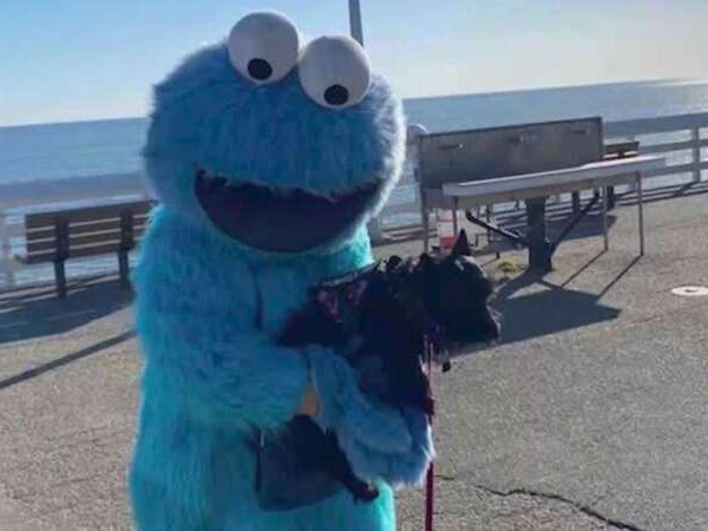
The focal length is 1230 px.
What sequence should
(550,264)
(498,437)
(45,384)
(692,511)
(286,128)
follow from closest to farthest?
1. (286,128)
2. (692,511)
3. (498,437)
4. (45,384)
5. (550,264)

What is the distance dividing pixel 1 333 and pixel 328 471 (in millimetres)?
6812

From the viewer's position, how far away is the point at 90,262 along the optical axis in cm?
1197

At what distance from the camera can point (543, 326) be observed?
7689 mm

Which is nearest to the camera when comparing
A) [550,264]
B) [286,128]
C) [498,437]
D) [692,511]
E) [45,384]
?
[286,128]

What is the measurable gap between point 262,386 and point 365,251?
0.51 m

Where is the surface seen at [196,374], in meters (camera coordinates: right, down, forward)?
(-0.30, 0.21, 2.33)

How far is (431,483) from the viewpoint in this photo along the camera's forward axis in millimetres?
2699

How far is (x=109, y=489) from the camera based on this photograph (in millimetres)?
5140

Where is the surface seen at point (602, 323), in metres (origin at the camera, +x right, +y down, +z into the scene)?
(1.55, 0.36, 7.63)

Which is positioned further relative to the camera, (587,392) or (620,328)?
(620,328)

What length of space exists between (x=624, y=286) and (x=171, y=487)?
6.74 m

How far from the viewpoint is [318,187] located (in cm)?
245

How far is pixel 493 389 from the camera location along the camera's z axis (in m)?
6.30

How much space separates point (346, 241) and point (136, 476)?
673mm

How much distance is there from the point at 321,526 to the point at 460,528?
199 centimetres

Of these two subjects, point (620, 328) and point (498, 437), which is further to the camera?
point (620, 328)

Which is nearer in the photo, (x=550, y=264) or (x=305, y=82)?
(x=305, y=82)

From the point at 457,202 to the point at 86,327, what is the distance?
110 inches

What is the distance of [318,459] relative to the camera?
240 cm

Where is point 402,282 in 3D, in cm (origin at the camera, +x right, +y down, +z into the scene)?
(9, 3, 231)

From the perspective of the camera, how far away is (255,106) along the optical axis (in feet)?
8.00

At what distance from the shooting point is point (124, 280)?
401 inches
